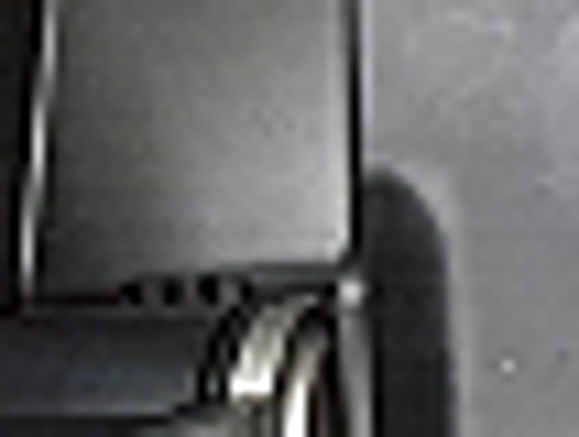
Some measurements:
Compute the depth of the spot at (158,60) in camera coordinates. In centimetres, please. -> 51 cm, roughly.
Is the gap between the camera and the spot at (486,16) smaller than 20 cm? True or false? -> False.
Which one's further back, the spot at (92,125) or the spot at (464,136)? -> The spot at (92,125) lies farther out.
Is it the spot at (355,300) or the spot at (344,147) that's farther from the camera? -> Looks like the spot at (344,147).
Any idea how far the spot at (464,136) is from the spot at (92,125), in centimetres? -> Roughly 21 cm in a straight line.
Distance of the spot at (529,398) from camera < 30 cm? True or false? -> False.
